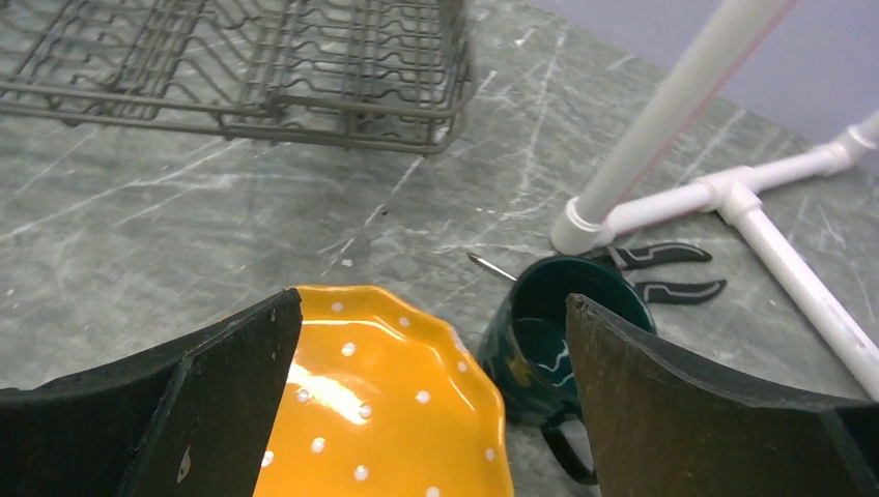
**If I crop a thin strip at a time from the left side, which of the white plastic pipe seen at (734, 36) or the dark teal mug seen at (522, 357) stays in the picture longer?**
the white plastic pipe

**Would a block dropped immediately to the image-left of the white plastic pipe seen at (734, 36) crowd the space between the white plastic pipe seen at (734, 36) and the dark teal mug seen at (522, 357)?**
yes

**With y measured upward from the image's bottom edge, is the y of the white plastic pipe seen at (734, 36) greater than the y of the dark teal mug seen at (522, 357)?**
yes

